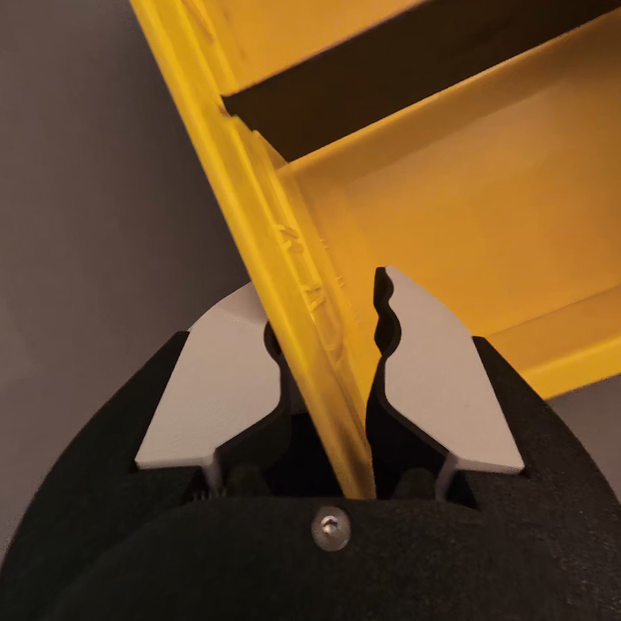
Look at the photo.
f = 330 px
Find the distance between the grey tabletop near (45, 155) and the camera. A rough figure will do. 21 cm
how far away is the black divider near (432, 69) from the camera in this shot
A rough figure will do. 14 cm
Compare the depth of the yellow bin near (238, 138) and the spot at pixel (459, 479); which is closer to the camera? the spot at pixel (459, 479)
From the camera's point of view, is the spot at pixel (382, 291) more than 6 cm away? yes
